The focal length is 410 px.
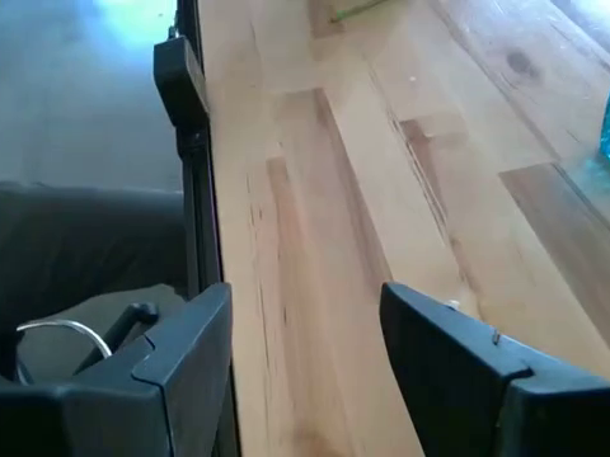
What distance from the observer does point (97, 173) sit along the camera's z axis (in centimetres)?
149.1

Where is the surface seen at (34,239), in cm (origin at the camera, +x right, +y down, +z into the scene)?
(-32.7, 1.3, 47.4)

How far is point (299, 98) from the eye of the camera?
335 mm

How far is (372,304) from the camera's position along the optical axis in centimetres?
23.2

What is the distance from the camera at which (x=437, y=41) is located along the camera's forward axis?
1.189ft

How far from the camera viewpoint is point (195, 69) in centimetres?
31.0

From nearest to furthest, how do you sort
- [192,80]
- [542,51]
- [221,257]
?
[221,257], [192,80], [542,51]

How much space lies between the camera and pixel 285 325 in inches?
8.96

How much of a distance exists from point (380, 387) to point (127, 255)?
40.6cm

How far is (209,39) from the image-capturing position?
1.290 feet

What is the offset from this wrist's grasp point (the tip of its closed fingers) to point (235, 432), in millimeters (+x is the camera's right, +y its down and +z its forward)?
(-36, 80, 89)

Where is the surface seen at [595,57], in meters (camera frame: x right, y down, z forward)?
(0.224, -0.132, 0.336)

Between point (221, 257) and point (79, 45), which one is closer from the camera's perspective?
point (221, 257)

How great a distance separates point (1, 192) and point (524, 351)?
0.589 meters

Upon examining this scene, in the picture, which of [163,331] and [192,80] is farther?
[192,80]

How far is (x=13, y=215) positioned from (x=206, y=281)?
375mm

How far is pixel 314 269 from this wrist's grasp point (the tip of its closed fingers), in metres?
0.137

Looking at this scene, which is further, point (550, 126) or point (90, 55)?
point (90, 55)

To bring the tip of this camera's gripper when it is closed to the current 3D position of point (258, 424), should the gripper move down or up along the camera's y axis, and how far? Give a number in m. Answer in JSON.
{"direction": "down", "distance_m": 0.077}

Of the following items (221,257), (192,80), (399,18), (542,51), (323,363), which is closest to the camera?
(323,363)

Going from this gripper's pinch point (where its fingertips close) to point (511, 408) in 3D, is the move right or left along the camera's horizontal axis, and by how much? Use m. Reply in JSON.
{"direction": "right", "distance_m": 0.027}

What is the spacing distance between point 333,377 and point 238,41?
0.318 metres

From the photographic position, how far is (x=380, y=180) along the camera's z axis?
28.1 cm

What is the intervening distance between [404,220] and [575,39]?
23.2cm

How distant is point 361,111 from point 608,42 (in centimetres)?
20.6

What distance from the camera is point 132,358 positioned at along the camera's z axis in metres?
0.064

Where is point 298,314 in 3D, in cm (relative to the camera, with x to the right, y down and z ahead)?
(-0.4, 4.8, 23.1)
